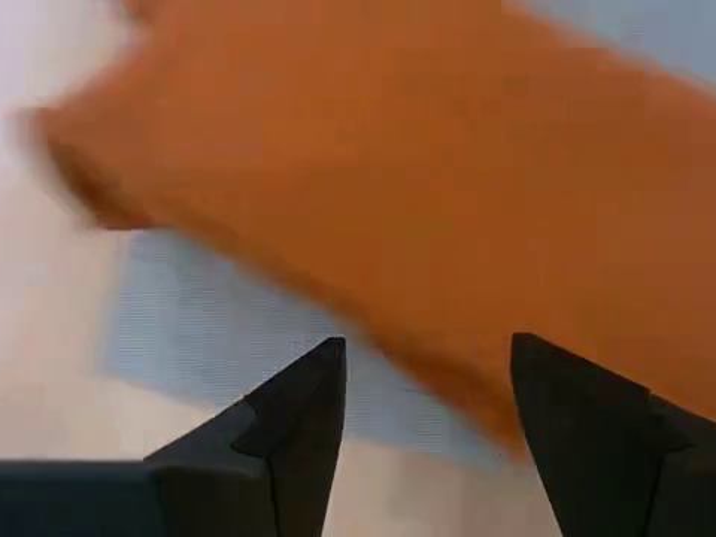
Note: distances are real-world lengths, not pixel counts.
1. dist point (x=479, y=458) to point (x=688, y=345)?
7.4 cm
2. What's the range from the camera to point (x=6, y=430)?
18.7 cm
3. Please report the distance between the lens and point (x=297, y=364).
8.7 cm
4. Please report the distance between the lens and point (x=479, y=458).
16.2 cm
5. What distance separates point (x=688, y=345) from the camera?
13.1 cm
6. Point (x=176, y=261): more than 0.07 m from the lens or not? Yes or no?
yes
